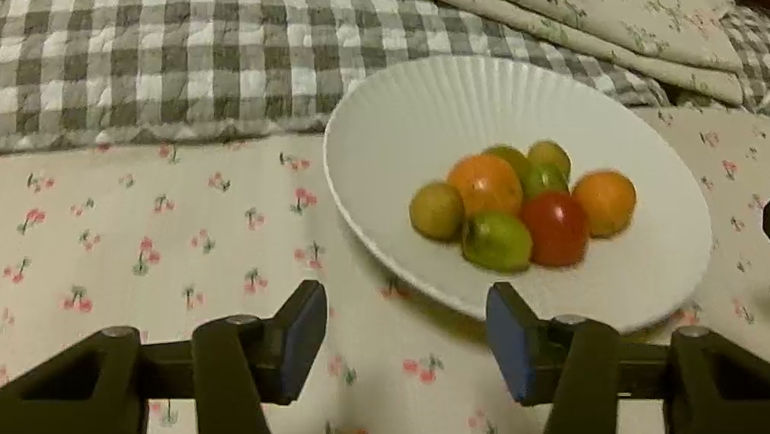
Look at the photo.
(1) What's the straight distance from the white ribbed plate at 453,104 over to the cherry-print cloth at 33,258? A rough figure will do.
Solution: About 26 centimeters apart.
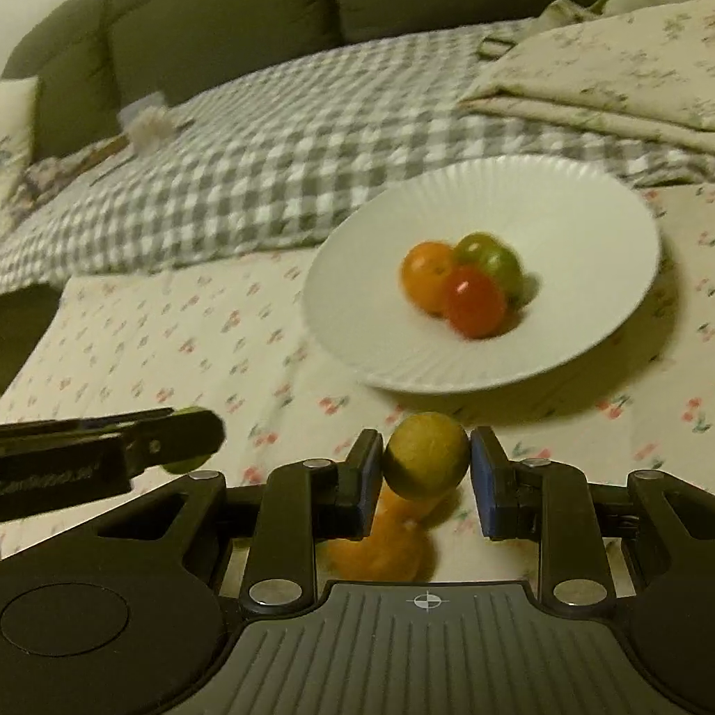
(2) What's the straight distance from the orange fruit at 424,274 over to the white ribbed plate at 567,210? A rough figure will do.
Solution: About 11 centimeters apart.
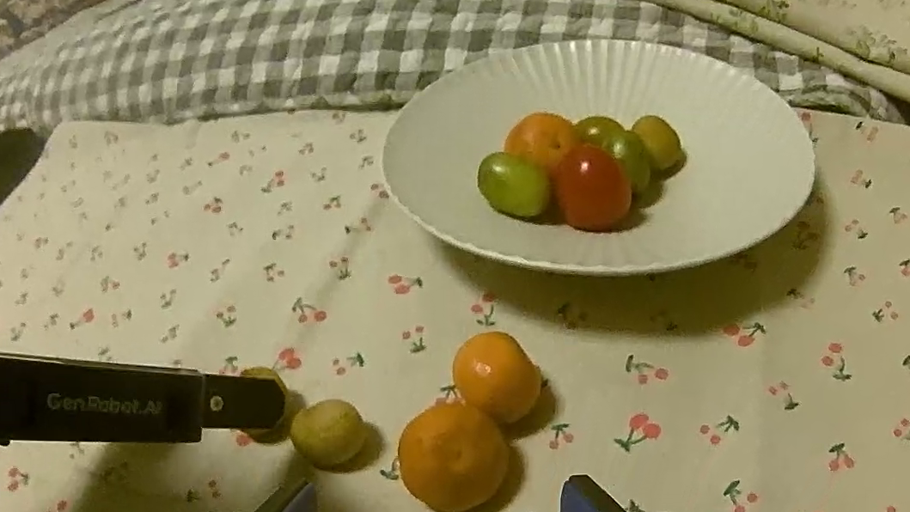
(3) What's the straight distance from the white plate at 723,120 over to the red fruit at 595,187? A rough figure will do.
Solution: About 10 centimeters apart.
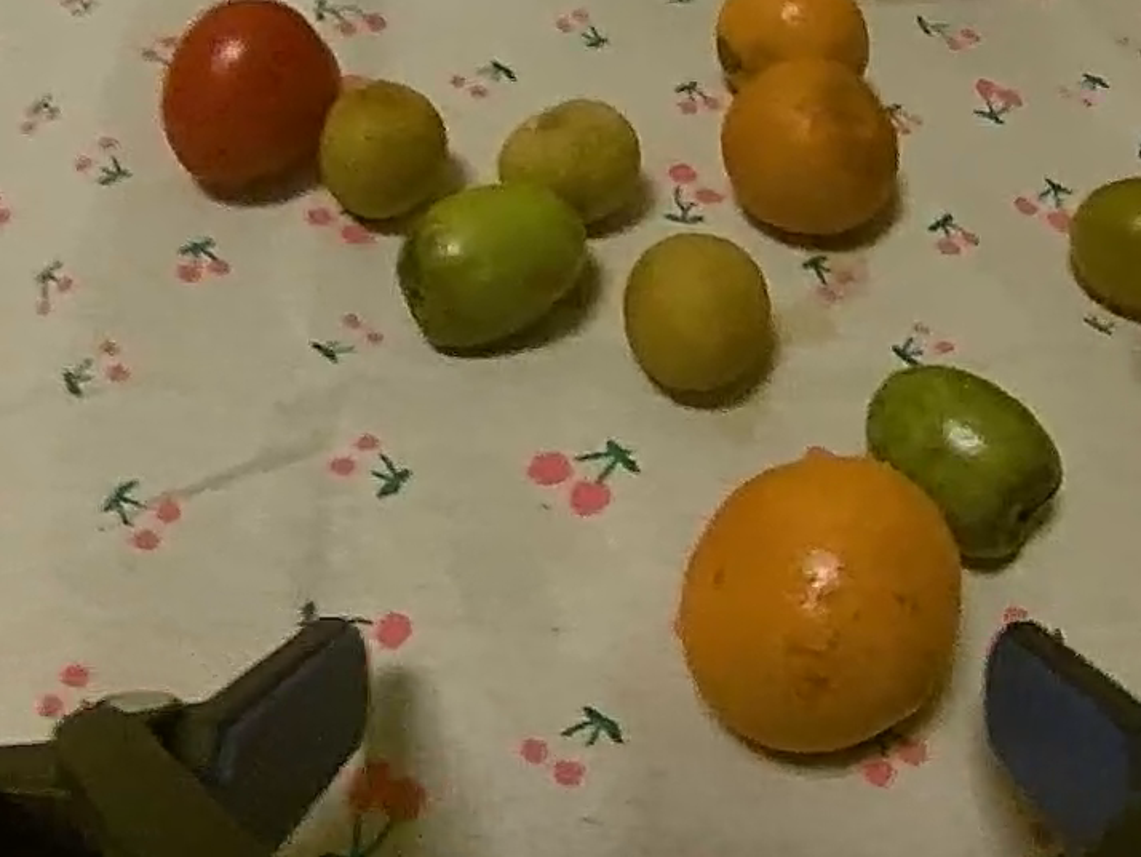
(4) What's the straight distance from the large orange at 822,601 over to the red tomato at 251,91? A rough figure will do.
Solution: About 14 centimeters apart.
